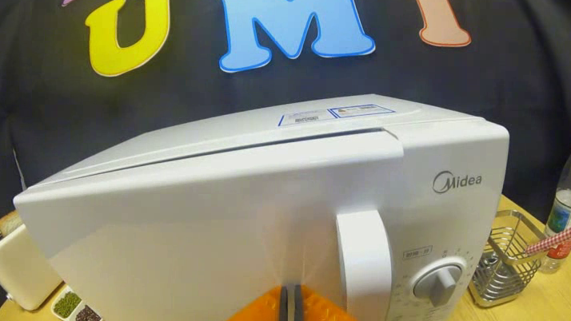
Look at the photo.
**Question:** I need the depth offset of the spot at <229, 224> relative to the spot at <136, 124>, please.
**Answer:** Approx. -0.441 m

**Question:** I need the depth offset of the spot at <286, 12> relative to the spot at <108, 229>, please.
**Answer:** Approx. 0.367 m

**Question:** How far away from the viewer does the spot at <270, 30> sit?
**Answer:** Approx. 0.509 m

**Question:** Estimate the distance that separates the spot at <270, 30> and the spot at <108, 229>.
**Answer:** Approx. 0.538 m

